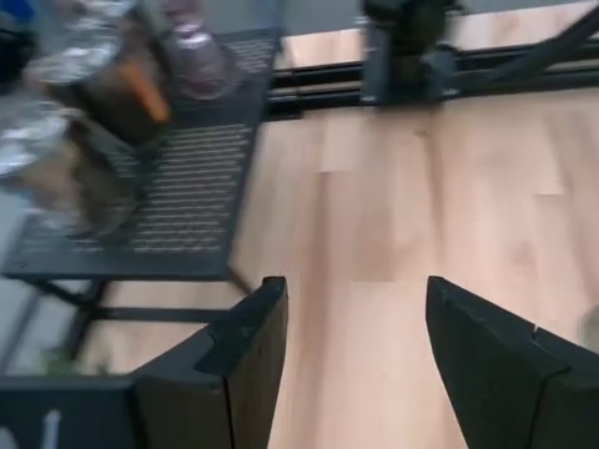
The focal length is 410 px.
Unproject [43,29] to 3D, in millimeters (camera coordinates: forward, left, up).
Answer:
(2990, 1833, 1400)

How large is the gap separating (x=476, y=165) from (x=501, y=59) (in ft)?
0.59

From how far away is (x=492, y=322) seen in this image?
0.247 feet

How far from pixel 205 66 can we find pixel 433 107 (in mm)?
303

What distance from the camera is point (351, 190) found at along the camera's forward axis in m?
0.50

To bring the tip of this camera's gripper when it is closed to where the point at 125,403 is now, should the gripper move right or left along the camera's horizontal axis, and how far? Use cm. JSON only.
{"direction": "left", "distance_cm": 3.2}

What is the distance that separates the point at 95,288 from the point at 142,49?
27.5 cm

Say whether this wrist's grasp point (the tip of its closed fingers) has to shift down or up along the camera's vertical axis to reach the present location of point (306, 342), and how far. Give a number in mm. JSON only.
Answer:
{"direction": "down", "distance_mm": 99}

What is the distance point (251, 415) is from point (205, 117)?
0.38 m

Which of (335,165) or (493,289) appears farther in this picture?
(335,165)

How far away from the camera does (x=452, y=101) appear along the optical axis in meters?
0.54

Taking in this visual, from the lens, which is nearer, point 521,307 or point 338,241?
point 521,307

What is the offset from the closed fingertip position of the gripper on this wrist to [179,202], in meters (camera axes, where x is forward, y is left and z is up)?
(0.253, 0.122, 0.039)

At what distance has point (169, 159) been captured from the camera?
395 mm

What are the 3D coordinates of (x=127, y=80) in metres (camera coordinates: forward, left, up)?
(0.367, 0.152, 0.128)

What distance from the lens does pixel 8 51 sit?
276.1 cm

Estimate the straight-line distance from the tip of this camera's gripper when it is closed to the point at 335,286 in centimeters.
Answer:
32.9

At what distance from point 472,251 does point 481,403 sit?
372 mm

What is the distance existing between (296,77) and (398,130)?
18.8 cm

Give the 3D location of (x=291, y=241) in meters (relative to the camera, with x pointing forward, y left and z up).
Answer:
(0.479, 0.009, -0.020)

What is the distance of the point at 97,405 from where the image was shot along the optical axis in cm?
3.6

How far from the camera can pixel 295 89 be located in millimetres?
608

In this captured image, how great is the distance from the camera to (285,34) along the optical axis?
48.7 centimetres

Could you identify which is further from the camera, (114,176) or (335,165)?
(335,165)

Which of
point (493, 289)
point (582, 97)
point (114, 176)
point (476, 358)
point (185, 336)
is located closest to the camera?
point (476, 358)

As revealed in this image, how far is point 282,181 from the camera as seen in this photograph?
533 mm

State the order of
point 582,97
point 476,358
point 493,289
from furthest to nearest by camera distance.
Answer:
point 582,97, point 493,289, point 476,358
